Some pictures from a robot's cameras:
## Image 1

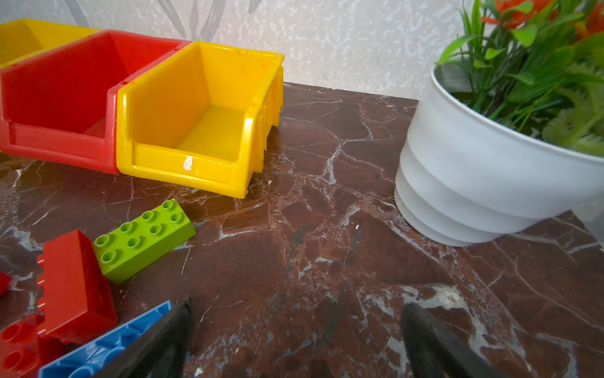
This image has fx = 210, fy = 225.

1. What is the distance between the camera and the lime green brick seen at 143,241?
16.7 cm.
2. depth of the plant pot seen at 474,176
13.9 cm.
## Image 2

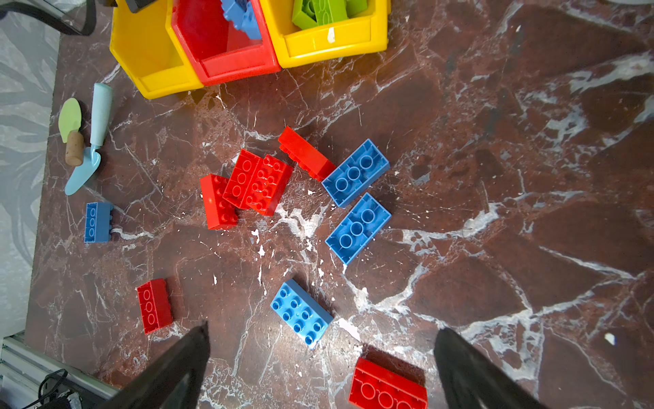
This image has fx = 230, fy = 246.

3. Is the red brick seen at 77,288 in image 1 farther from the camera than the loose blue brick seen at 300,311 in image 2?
No.
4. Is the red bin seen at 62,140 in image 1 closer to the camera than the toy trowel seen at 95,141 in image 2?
Yes.
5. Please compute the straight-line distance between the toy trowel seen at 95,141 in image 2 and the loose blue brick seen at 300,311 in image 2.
48.2 cm.
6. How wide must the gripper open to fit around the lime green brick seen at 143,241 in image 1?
3.5 cm.
